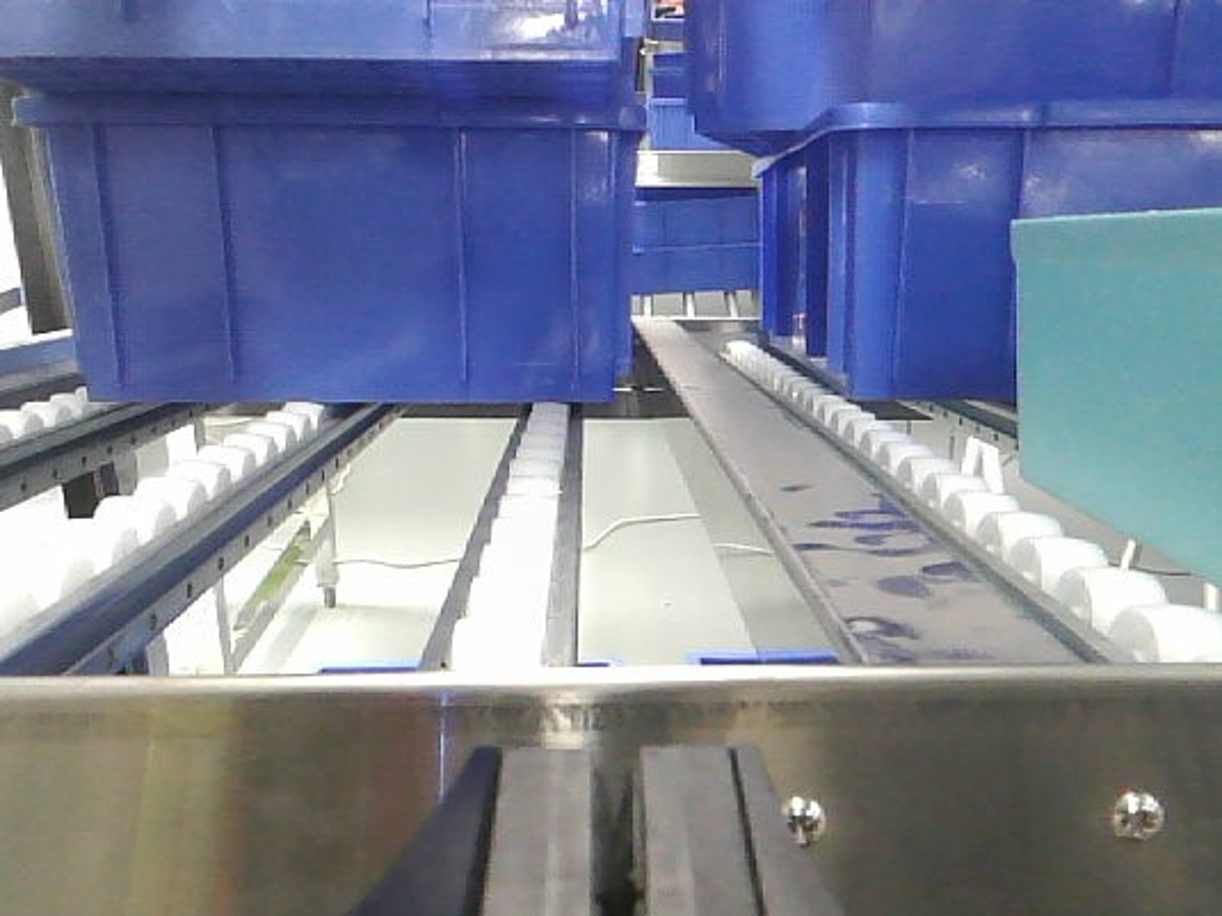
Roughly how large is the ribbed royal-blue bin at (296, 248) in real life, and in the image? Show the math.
Physical size ≈ 32.4 cm
Opposite edges: (65, 246), (629, 252)
Size in the image = √((629 − 65)² + (252 − 246)²) = 564 px
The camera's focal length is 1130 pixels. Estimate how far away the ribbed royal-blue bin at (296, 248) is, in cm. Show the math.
Depth = focal length × physical size / size in the image = 1130 × 32.4 / 564 = 64.9 cm
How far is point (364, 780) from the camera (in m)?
0.197
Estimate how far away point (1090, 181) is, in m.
0.625
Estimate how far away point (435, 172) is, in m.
0.641
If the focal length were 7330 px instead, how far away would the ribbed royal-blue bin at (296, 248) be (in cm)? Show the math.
Depth = focal length × physical size / size in the image = 7330 × 32.4 / 564 = 421.1 cm
